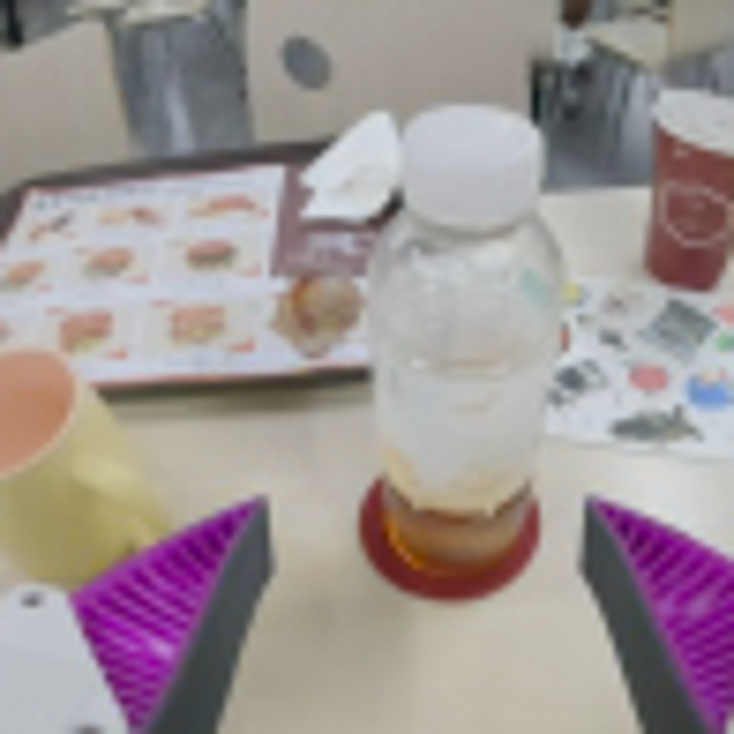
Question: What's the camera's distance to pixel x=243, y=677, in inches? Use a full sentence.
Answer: From where the picture was taken, pixel x=243, y=677 is about 10.6 inches away.

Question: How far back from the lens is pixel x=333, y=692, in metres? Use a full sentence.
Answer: Seen from the camera, pixel x=333, y=692 lies at a depth of 0.263 metres.

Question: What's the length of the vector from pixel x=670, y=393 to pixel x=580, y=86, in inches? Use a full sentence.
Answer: Measured point to point, pixel x=670, y=393 and pixel x=580, y=86 are 107.7 inches apart.

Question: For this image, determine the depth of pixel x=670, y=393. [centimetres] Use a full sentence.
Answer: The z-distance from the camera to pixel x=670, y=393 is 36.4 centimetres.

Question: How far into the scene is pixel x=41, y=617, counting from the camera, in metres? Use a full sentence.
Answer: Measured from the camera, pixel x=41, y=617 is 0.095 metres away.

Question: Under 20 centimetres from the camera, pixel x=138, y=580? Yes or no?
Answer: yes

